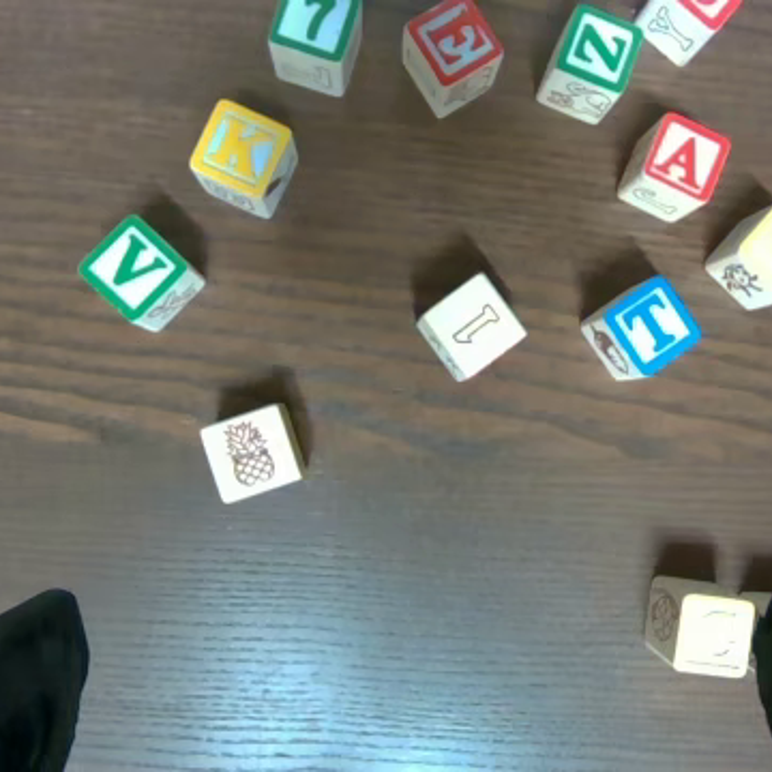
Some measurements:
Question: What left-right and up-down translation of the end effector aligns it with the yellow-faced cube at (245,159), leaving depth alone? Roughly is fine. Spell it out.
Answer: left: six centimetres and up: three centimetres

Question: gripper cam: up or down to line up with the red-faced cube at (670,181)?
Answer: up

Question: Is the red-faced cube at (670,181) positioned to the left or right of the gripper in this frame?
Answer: right

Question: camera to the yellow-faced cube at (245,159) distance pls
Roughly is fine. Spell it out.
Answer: twenty-six centimetres

